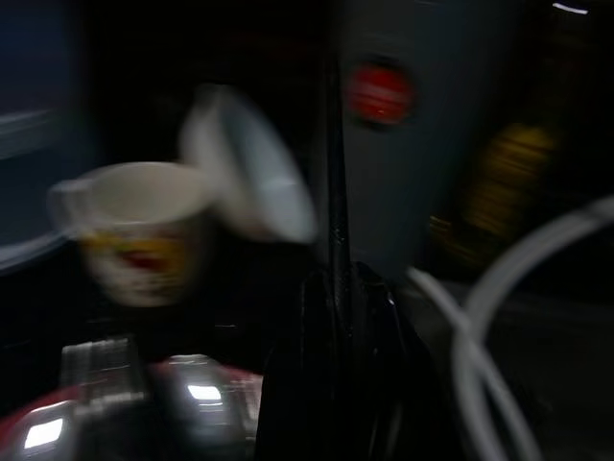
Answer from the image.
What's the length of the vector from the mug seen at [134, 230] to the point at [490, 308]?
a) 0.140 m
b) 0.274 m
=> b) 0.274 m
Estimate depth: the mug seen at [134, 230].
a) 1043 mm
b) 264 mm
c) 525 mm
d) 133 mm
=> b) 264 mm
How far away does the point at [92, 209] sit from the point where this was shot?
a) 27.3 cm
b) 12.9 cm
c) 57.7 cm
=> a) 27.3 cm
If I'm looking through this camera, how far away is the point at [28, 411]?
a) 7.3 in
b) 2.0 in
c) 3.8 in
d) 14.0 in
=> a) 7.3 in
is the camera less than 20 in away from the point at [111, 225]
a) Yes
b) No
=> a) Yes
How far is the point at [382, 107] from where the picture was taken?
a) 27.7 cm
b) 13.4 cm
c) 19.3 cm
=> a) 27.7 cm
